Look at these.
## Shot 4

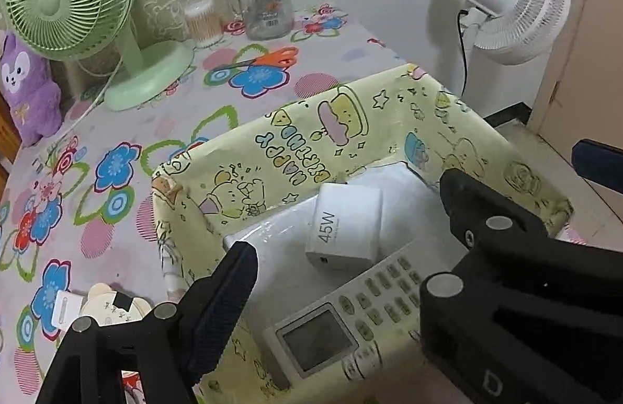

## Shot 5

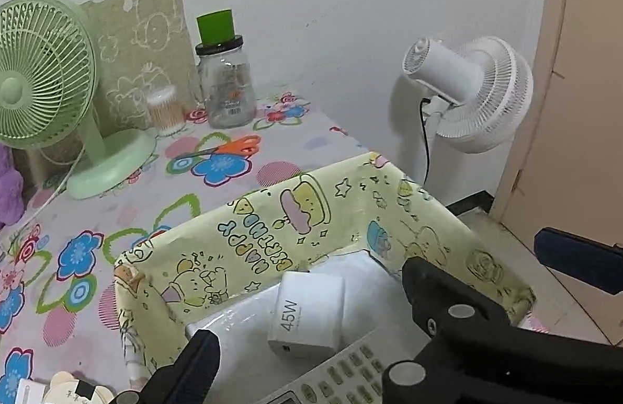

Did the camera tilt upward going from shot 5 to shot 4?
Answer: no
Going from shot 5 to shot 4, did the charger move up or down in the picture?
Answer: up
